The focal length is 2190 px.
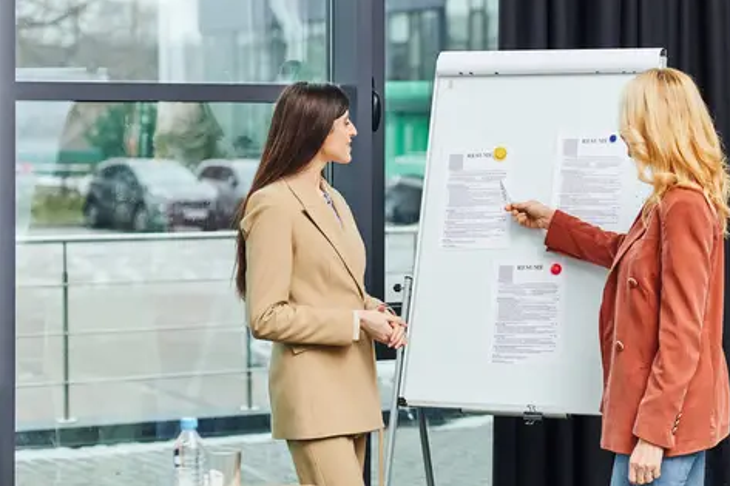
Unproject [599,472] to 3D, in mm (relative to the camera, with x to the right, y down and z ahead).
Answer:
(670, 657, 6240)

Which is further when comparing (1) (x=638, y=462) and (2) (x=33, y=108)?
(2) (x=33, y=108)

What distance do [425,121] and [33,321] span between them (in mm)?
1406

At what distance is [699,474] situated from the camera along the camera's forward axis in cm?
460

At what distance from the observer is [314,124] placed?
5149mm

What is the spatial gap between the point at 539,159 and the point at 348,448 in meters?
0.92

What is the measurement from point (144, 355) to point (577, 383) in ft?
4.08

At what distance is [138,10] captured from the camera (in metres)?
5.93

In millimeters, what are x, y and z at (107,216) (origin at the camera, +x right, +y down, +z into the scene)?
(-687, -70, 5839)

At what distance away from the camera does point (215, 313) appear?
6.05m

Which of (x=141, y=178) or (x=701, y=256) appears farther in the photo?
(x=141, y=178)

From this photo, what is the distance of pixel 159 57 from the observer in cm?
596

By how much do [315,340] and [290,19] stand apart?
150 centimetres

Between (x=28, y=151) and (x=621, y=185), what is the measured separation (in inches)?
60.6

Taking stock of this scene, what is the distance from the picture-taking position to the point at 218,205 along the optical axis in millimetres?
6071

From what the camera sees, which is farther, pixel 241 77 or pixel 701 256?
pixel 241 77

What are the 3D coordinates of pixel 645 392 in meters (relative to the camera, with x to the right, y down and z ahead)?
(0.57, 0.31, 4.46)

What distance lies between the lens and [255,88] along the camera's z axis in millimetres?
6033

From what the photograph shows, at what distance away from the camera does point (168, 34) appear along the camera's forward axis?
5.99 m

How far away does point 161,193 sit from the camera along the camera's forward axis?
19.6 ft

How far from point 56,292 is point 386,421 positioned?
1273mm
